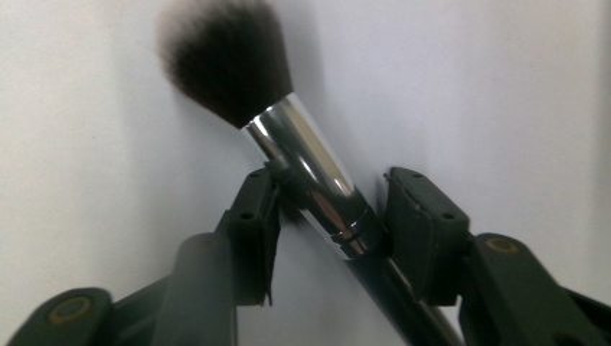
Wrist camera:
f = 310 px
i need the depth for the black-bristled makeup brush near x=221, y=43
(A) 87 mm (B) 49 mm
(A)

How wide does the silver ferrule near x=304, y=166 measure?
(A) 64 mm (B) 31 mm (C) 15 mm
(C)

From the image, estimate how long the silver ferrule near x=304, y=166 really is.
(A) 11 mm (B) 18 mm (C) 28 mm (D) 44 mm
(D)

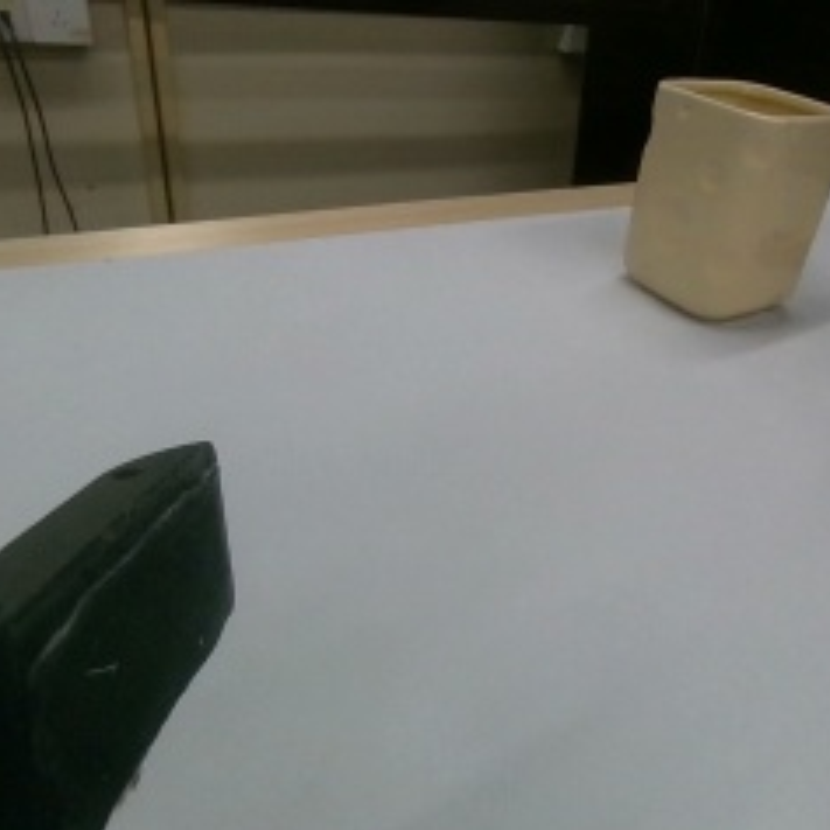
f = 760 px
i need the depth for the cup near x=747, y=145
(A) 356 mm (B) 109 mm (C) 197 mm (D) 61 mm
(A)

How wide does the cup near x=747, y=145 measure?
(A) 558 mm (B) 175 mm (C) 312 mm (D) 98 mm
(D)

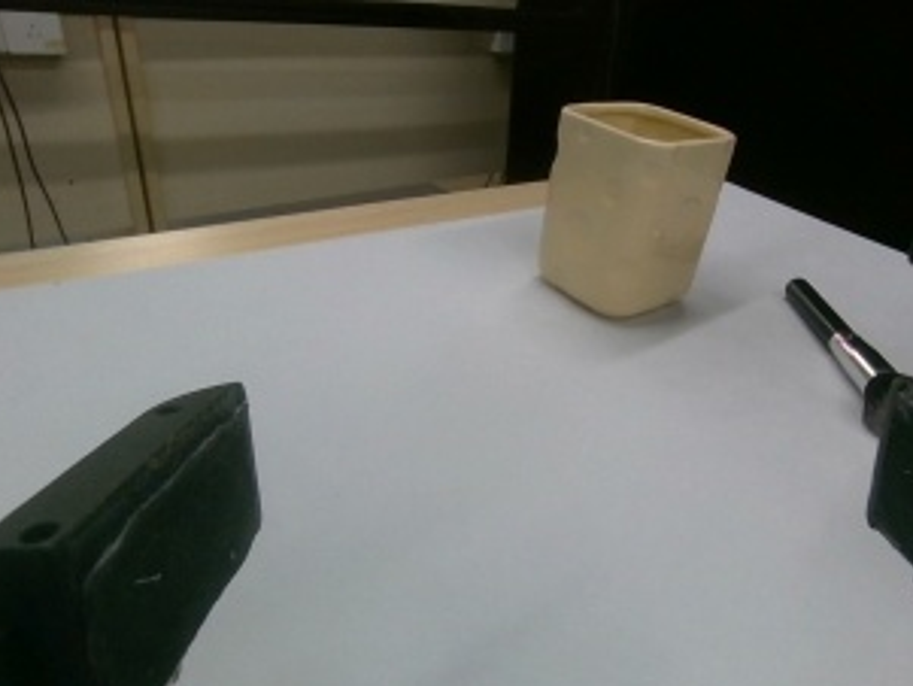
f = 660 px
i need the depth for the cup near x=641, y=159
(A) 341 mm (B) 738 mm
(A)

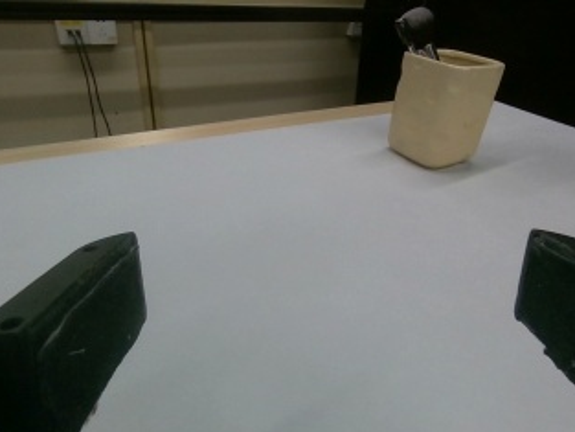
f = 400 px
i need the depth for the cream square cup near x=445, y=90
(A) 114 mm (B) 209 mm (C) 385 mm (D) 62 mm
(C)

